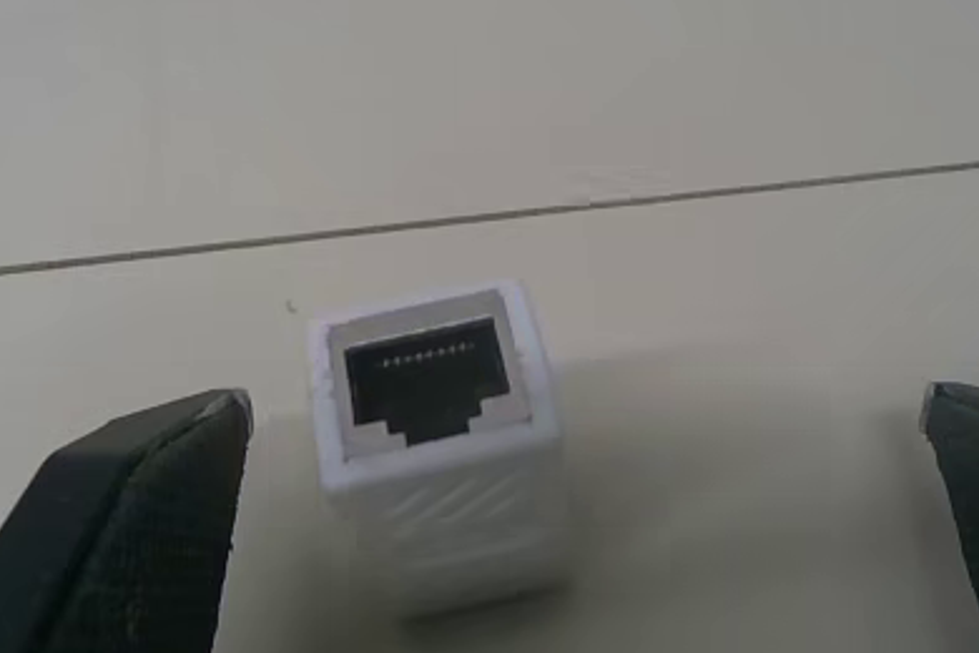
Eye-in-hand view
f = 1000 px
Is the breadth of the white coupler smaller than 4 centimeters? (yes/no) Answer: yes
